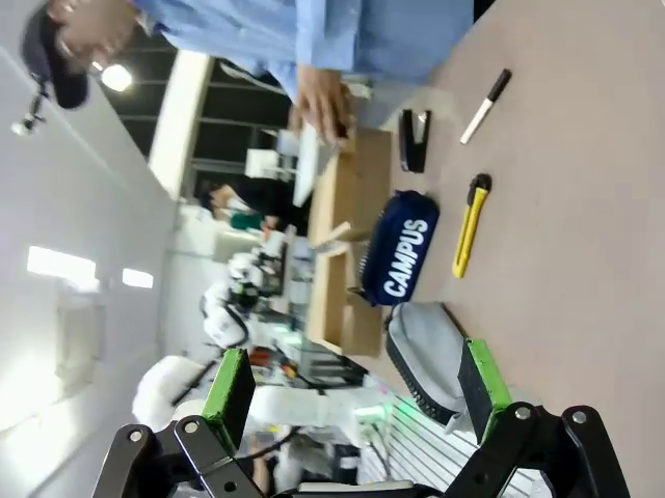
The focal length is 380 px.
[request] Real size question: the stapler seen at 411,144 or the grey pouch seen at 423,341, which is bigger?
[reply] the grey pouch
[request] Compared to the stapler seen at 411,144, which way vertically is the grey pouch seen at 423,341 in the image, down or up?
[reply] down
